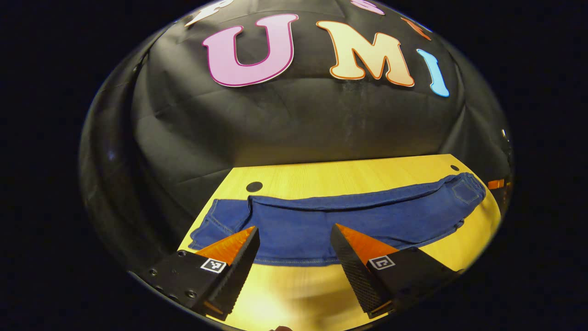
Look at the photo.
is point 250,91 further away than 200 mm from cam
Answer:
yes
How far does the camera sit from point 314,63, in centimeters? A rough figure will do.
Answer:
31 cm
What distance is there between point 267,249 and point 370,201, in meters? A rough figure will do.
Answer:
0.27 m
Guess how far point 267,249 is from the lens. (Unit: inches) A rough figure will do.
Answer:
10 in
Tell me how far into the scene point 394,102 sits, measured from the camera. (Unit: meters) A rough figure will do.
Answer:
0.36 m
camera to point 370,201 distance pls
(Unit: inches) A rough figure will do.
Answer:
13 in
